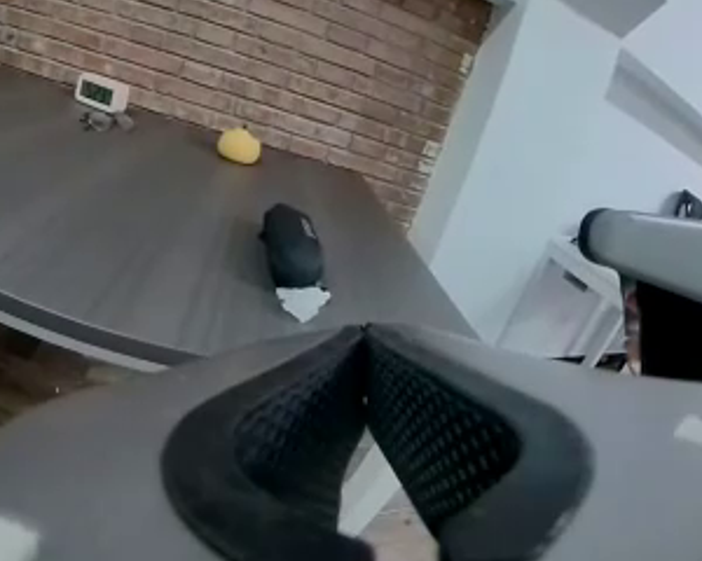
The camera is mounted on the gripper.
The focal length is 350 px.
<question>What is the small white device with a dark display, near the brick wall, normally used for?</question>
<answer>Showing the time</answer>
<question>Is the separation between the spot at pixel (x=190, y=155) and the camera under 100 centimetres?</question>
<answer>Yes</answer>
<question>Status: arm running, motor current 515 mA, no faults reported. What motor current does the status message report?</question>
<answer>The reported motor current is 515 mA.</answer>
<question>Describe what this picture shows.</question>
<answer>A black gripper points toward a dark wood-look table holding a black pouch-like item with something white at its end, a rounded yellow object and a small white digital clock, with a brick wall behind.</answer>
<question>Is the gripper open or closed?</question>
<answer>The gripper's fingertips are touching, so it looks closed.</answer>
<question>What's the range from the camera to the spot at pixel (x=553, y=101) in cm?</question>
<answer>85.9 centimetres</answer>
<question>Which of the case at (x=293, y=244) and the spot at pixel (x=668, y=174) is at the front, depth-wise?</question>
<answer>The case at (x=293, y=244)</answer>
